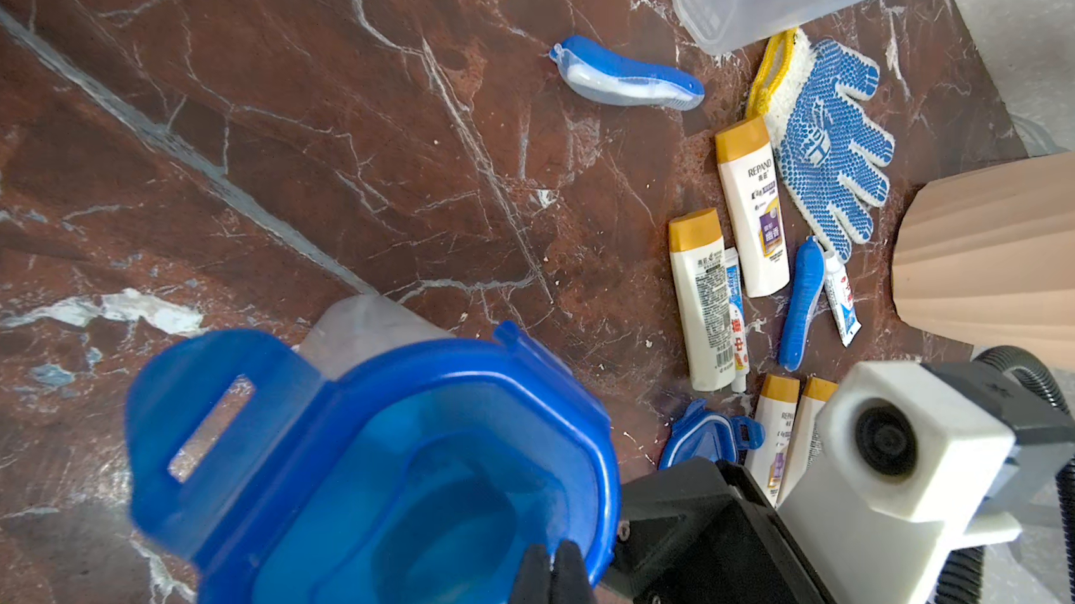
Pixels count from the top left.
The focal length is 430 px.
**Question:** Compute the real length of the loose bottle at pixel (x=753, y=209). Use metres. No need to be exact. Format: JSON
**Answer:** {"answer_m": 0.12}

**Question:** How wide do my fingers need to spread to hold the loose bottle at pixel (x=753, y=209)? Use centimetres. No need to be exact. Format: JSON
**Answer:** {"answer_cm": 4}

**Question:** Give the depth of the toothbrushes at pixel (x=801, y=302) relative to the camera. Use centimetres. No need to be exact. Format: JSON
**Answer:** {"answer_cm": 37}

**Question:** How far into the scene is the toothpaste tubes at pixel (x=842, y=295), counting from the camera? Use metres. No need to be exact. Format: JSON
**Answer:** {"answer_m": 0.39}

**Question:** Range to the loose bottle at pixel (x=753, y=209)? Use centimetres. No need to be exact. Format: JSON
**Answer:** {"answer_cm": 30}

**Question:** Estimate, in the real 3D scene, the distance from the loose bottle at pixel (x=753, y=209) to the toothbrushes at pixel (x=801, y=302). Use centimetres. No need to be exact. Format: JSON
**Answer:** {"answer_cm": 12}

